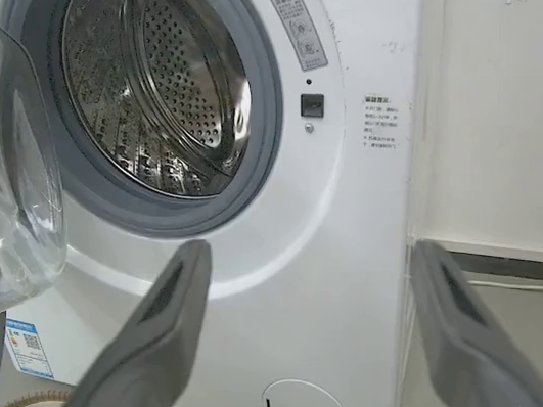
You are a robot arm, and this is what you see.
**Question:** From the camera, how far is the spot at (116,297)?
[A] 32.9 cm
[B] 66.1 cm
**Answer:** B

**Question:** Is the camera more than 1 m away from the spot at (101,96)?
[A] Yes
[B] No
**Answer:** B

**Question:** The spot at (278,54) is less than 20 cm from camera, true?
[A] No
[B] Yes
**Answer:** A

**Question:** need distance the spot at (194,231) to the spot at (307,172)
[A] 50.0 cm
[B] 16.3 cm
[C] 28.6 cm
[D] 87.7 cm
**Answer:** B

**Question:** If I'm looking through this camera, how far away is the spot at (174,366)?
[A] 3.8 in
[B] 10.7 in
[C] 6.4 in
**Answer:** A

